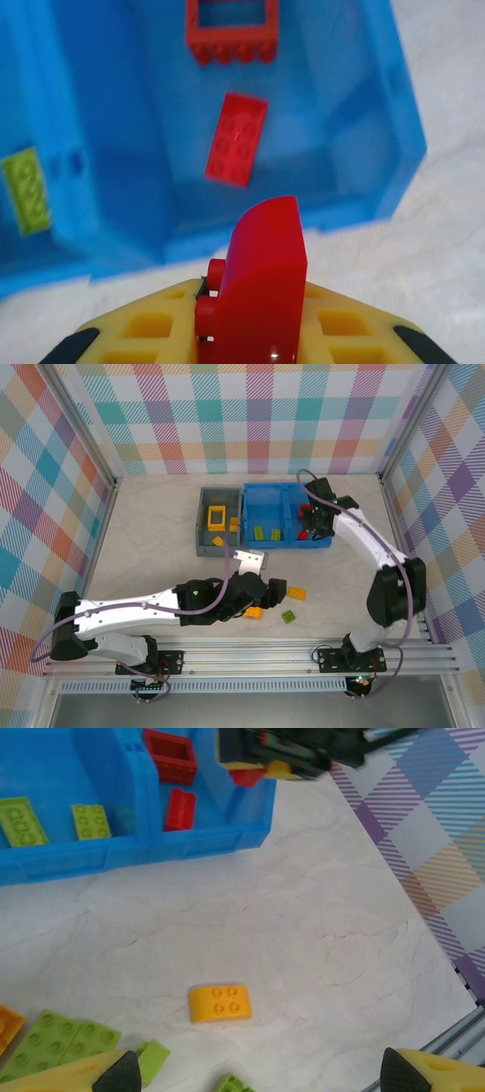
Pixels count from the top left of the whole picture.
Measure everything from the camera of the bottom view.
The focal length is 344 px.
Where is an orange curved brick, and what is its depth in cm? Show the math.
Location: (220, 1003)
Edges: (188, 1006), (250, 1000)
Size in pixels = √((250 - 188)² + (1006 - 1000)²) = 62 px
True size ≈ 6.2 cm
Distance from the camera = focal length · true size / size in pixels = 344 · 6.2 / 62 = 34.4 cm
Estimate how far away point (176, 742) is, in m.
0.454
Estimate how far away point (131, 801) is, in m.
0.312
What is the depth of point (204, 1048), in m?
0.326
